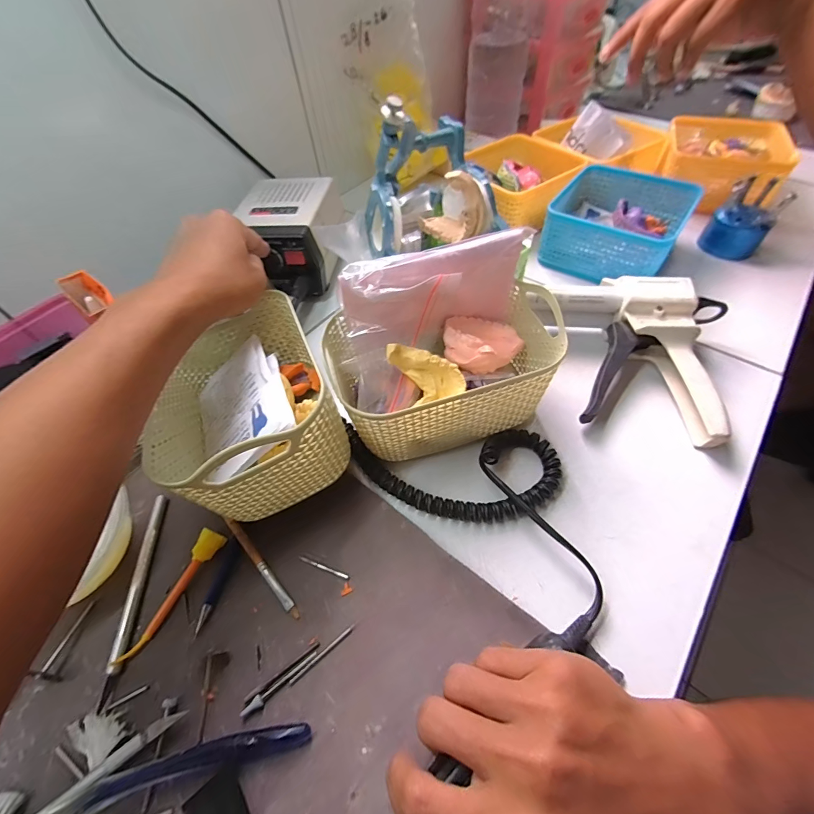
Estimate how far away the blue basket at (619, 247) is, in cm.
42.5
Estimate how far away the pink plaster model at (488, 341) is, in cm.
30.4
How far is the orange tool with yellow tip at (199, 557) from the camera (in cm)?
24.9
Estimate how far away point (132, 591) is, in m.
0.252
